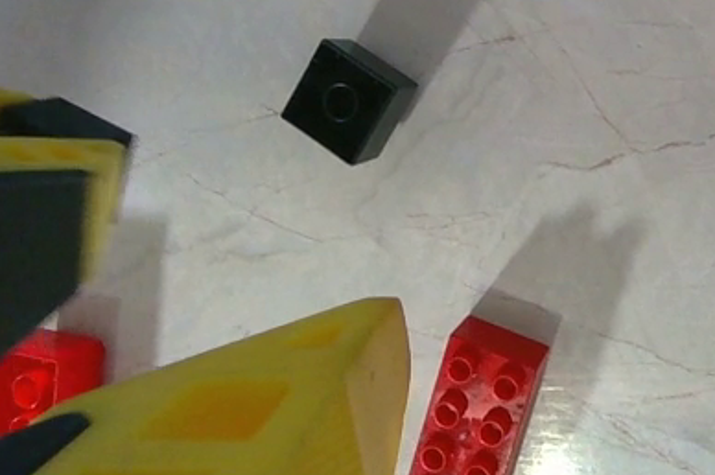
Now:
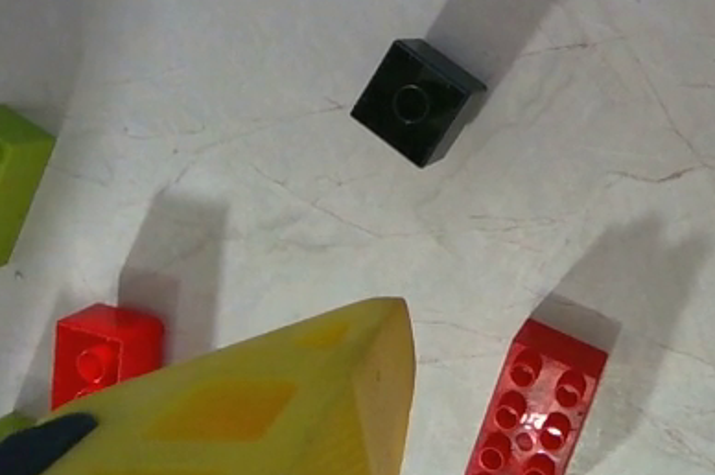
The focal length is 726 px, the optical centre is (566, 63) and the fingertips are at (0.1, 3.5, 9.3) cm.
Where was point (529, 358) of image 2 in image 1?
[468, 353]
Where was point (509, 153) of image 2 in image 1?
[443, 150]
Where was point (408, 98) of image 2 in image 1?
[337, 97]
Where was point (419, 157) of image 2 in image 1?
[350, 155]
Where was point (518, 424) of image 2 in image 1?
[458, 421]
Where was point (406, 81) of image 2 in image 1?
[334, 80]
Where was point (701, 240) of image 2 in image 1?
[634, 225]
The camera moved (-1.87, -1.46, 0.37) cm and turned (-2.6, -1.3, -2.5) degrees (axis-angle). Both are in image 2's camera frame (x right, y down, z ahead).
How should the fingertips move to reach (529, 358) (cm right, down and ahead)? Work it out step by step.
Match in image 1: (468, 353)
Lens distortion: small
Corrected for the turn = (468, 353) rotated by (2.6, 1.3, 2.5) degrees = (475, 311)
Disparity in x = 475 - 529 = -54 px
Pixels from centre = 475 - 566 = -91 px
Depth = (focal length * move right - pixels from centre * move ahead) / disparity = (726 * (-1.87) - (-91) * 0.37) / (-54) = (-1357.62 - (-33.67)) / (-54) = -1323.95 / (-54) = 24.5 cm
Right of the camera = (x - centre x) * depth / focal length = (529 - 566) * 24.5 / 726 = -1.2 cm
Down from the camera = (y - centre y) * depth / focal length = (358 - 63) * 24.5 / 726 = 10.0 cm
From the fingertips = (right, down, depth) - fingertips = (-1.2, 10.0, 24.5) - (0.1, 3.5, 9.3) = (-1.3, 6.5, 15.2) cm
If I closed now, would that point be between the fingertips? no
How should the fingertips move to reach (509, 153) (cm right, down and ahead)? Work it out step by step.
Match in image 1: (443, 150)
Lens distortion: small
Corrected for the turn = (443, 150) rotated by (2.6, 1.3, 2.5) degrees = (457, 111)
Disparity in x = 457 - 509 = -52 px
Pixels from centre = 457 - 566 = -109 px
Depth = (focal length * move right - pixels from centre * move ahead) / disparity = (726 * (-1.87) - (-109) * 0.37) / (-52) = (-1357.62 - (-40.33)) / (-52) = -1317.29 / (-52) = 25.3 cm
Right of the camera = (x - centre x) * depth / focal length = (509 - 566) * 25.3 / 726 = -2.0 cm
Down from the camera = (y - centre y) * depth / focal length = (153 - 63) * 25.3 / 726 = 3.1 cm
From the fingertips = (right, down, depth) - fingertips = (-2.0, 3.1, 25.3) - (0.1, 3.5, 9.3) = (-2.1, -0.4, 16.0) cm
If I closed now, would that point be between the fingertips? no
